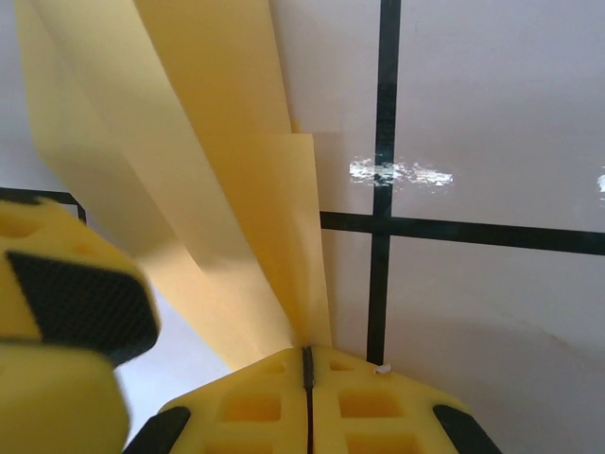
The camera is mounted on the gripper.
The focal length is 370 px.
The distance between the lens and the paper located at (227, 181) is 7.8cm.
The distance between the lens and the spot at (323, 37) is 7.7cm.
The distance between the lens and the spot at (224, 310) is 9.9cm.
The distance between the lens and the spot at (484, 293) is 7.2cm.
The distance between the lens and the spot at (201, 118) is 7.4cm.
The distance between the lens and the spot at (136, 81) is 7.5cm.
